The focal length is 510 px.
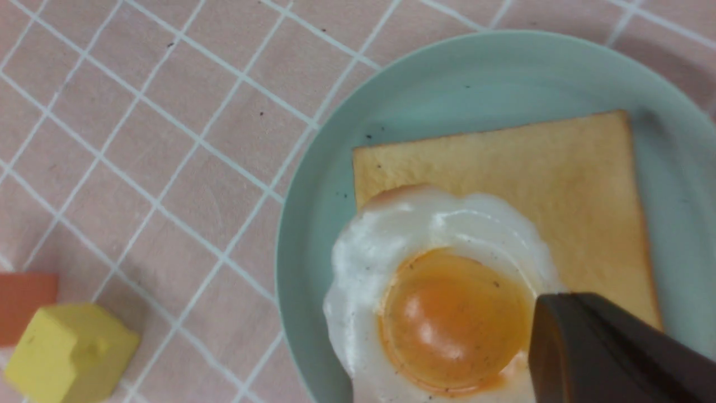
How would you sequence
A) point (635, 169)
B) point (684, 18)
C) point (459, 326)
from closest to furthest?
point (459, 326), point (635, 169), point (684, 18)

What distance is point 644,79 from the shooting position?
0.205m

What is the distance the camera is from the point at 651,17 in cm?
22.2

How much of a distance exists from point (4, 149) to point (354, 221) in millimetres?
268

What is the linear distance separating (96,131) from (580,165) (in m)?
0.253

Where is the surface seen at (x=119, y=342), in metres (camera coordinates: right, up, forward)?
(-0.119, -0.063, 0.244)

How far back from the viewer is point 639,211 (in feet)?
0.635

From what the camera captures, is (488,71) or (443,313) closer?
(443,313)

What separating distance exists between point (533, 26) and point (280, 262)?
15.8cm

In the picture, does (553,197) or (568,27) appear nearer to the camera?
(553,197)

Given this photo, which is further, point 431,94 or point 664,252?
point 431,94

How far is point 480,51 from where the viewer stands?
0.228 meters

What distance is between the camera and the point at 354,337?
139 millimetres

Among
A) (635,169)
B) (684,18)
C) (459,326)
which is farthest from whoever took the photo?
(684,18)

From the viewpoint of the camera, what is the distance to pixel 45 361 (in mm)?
230

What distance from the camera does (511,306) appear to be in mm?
131

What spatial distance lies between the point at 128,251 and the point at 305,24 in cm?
15.1

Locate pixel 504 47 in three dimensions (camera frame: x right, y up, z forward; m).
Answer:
(0.060, 0.072, 0.225)

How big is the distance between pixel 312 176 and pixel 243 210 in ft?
0.147

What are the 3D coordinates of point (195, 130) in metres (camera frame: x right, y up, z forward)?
(-0.092, 0.043, 0.271)

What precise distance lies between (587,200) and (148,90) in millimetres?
232

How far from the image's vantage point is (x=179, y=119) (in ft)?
0.901

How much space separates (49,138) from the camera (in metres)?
0.295
